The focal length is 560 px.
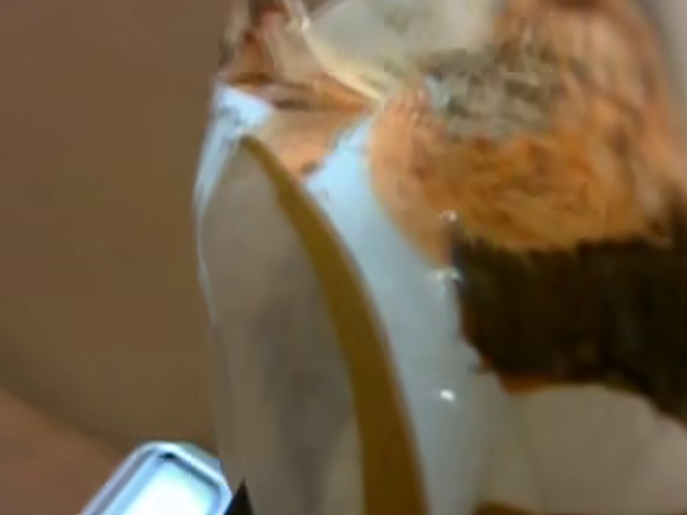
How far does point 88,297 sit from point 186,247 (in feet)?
0.39

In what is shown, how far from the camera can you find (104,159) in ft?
1.28

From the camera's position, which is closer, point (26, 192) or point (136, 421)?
point (26, 192)

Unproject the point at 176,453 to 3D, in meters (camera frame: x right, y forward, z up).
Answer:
(-0.127, 0.414, -0.149)

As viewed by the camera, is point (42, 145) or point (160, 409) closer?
point (42, 145)

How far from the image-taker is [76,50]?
0.36 meters

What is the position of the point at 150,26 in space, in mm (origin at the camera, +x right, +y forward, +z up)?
(-117, 336, 140)

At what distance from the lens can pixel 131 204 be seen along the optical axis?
398 mm

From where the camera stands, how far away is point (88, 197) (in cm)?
40.8

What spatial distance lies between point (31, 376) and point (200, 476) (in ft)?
0.76

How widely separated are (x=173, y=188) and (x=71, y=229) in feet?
0.36

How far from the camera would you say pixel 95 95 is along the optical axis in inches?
14.52

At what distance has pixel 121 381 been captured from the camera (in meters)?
0.48

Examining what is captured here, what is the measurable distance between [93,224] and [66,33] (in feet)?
0.44

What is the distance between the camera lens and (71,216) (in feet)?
1.38

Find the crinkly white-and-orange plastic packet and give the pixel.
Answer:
(469,290)

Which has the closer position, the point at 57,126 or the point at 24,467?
the point at 57,126

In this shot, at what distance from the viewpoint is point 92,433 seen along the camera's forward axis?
0.51 m
